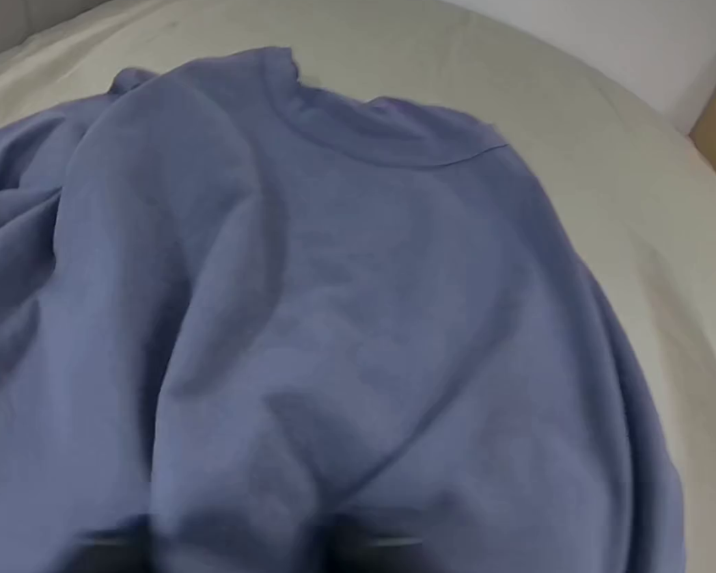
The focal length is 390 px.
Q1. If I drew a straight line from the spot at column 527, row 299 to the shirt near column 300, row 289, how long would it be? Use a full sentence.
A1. The distance from the spot at column 527, row 299 to the shirt near column 300, row 289 is 4.6 inches.

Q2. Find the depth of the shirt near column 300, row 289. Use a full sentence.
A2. The z-distance from the camera to the shirt near column 300, row 289 is 7.0 inches.

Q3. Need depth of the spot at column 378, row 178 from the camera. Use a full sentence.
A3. From the look of it, the spot at column 378, row 178 is 8.6 inches from the camera.

